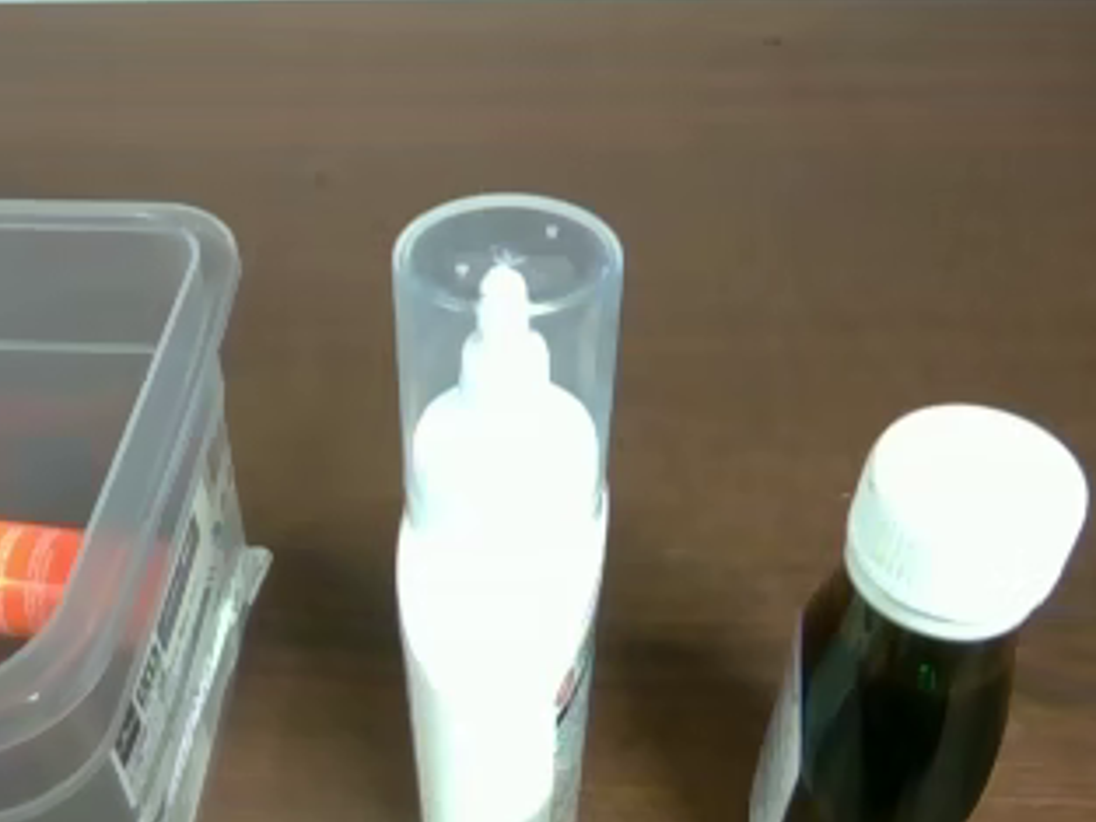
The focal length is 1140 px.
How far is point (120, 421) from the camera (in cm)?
27.0
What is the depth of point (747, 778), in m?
0.25
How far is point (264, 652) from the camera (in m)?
0.28
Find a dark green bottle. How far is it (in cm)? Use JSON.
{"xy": [968, 505], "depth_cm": 15.4}
